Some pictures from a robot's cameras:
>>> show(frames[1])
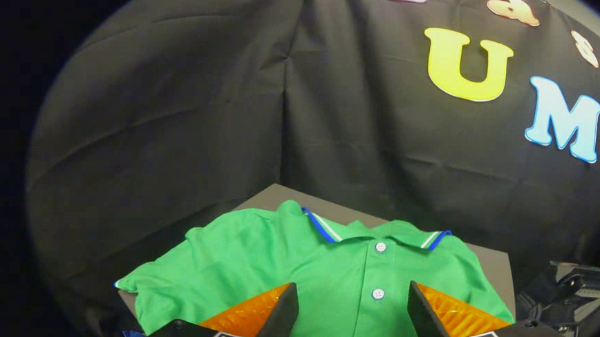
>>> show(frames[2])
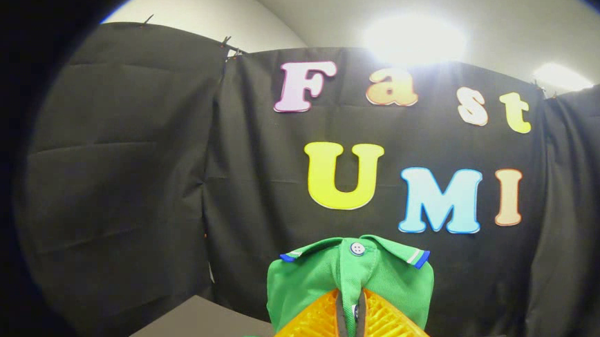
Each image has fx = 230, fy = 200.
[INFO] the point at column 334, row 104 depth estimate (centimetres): 95.8
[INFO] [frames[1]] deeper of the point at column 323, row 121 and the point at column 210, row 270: point at column 323, row 121
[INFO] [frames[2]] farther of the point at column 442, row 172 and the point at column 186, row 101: point at column 186, row 101
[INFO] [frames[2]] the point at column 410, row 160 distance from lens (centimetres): 82.6
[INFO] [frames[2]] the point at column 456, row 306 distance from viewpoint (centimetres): 65.2
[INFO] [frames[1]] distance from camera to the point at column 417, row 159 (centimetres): 69.3
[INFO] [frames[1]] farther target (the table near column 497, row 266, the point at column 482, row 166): point at column 482, row 166
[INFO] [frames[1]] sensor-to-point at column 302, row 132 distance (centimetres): 79.7
